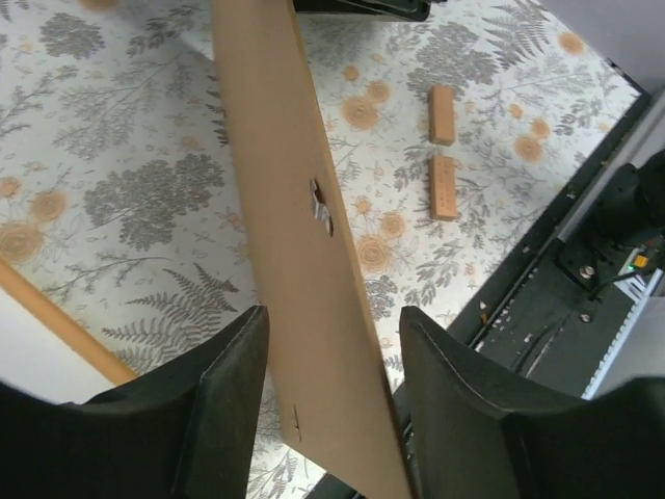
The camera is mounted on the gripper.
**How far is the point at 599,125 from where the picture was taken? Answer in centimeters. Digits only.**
60.0

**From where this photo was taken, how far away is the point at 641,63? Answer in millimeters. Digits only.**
683

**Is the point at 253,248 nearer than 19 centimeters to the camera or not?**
no

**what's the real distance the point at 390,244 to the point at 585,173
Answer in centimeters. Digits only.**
30.0

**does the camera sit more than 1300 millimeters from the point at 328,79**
no

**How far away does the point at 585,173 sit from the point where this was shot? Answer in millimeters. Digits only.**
569

